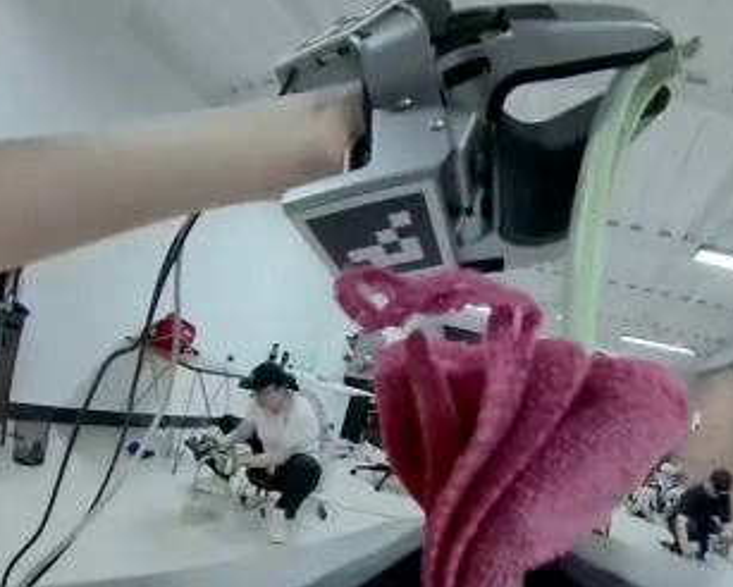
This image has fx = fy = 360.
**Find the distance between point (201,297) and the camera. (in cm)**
352

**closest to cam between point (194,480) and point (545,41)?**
point (545,41)

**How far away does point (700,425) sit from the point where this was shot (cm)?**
379

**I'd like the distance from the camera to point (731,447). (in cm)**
276

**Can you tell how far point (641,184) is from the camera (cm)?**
222

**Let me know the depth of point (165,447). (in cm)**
299

